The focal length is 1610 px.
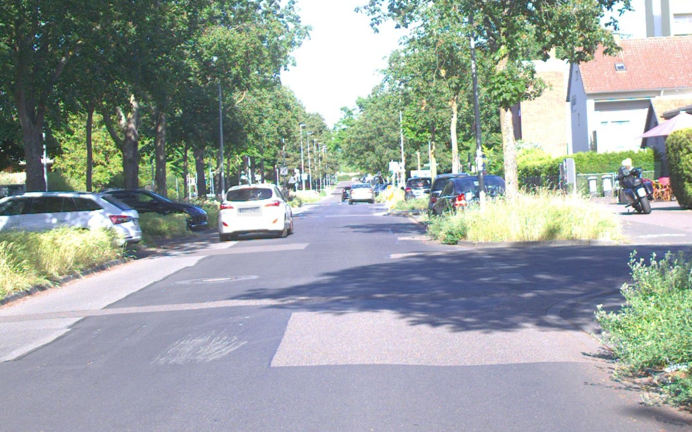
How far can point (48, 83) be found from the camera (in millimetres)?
41124

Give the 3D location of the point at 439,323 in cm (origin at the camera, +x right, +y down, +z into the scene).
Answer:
(94, 108, 1632)

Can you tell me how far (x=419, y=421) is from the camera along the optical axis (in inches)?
392

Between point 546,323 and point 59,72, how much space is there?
26.4 meters

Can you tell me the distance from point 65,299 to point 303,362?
978cm

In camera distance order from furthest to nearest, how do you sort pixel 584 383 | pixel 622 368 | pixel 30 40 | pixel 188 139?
pixel 188 139
pixel 30 40
pixel 622 368
pixel 584 383

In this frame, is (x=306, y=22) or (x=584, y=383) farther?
(x=306, y=22)

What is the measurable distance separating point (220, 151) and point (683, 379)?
67356mm

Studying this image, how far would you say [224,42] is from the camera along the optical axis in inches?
2094

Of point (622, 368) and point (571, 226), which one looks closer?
point (622, 368)

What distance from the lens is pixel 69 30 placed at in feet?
121

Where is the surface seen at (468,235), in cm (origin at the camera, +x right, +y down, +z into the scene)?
(260, 42, 3425)

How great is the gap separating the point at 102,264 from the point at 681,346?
2056cm

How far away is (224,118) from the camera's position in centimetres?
7434

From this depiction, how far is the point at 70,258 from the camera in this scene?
27.3 m

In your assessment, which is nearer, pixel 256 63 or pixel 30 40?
pixel 30 40

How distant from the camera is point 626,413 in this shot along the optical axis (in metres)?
10.1

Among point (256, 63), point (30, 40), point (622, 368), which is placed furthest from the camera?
point (256, 63)

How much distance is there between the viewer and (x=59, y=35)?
122 feet

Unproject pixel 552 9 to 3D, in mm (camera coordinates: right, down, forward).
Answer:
(4459, -4429, 34500)

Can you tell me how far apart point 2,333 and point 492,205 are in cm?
2126

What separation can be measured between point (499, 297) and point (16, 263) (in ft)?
25.7

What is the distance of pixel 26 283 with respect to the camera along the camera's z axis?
23617 millimetres
